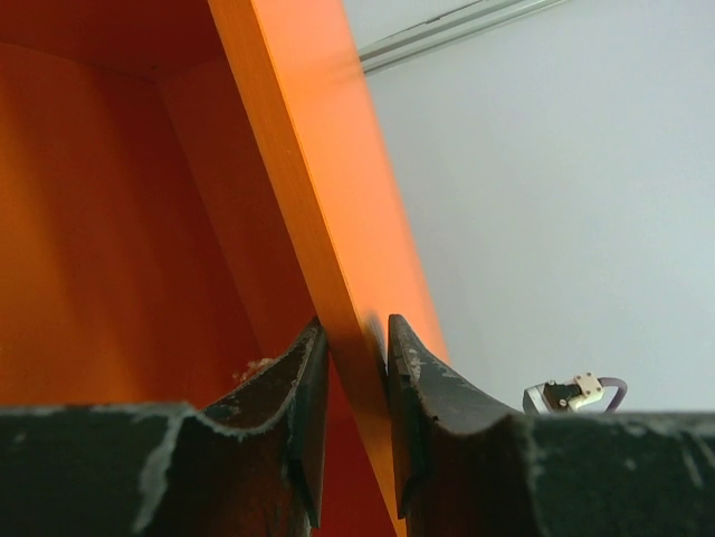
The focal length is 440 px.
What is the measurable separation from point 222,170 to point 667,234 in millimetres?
568

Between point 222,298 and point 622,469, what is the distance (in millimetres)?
310

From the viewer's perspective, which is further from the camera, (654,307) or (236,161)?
(654,307)

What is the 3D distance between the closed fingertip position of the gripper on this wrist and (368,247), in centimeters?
3.0

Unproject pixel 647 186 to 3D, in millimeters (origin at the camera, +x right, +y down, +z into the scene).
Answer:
(381, -110, 581)

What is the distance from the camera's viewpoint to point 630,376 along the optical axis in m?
0.578

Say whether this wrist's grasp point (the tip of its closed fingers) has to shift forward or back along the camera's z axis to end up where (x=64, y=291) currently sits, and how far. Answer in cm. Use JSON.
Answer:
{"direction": "forward", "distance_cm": 5.6}

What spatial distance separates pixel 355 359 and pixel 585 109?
2.044 feet

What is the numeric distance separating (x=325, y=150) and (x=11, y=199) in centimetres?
15.7

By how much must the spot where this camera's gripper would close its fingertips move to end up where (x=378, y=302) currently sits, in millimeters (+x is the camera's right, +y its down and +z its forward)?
(7, -7, 2)

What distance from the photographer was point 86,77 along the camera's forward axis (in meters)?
0.258

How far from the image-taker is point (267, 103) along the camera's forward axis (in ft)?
0.355

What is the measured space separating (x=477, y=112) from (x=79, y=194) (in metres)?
0.545

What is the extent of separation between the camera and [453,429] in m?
0.033

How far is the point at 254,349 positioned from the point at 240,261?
68 millimetres

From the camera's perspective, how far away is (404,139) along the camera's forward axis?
654 mm

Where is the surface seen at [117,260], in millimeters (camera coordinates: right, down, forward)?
(-138, -4, 242)

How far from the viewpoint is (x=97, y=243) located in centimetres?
23.2

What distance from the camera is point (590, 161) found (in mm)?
598

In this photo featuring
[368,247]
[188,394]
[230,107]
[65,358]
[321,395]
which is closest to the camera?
[321,395]

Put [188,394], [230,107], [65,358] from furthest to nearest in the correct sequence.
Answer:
[230,107]
[188,394]
[65,358]

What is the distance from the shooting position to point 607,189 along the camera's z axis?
23.31 inches

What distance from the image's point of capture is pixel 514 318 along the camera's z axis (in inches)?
24.15

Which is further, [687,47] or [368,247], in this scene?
[687,47]

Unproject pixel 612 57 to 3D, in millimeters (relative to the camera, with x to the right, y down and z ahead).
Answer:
(343, -290, 595)

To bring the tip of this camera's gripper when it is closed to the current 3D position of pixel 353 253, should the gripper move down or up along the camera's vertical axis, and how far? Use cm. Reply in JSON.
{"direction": "up", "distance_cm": 2.4}

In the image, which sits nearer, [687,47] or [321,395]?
[321,395]
